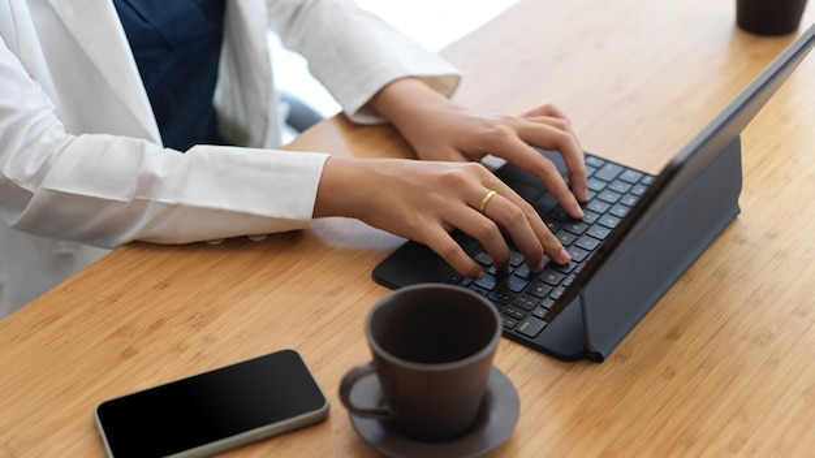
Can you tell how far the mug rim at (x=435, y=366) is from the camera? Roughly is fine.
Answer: 90 centimetres
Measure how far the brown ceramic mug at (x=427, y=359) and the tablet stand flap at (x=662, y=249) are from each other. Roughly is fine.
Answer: 23 centimetres
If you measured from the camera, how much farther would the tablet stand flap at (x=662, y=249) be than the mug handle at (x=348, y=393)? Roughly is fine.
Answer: 16 centimetres
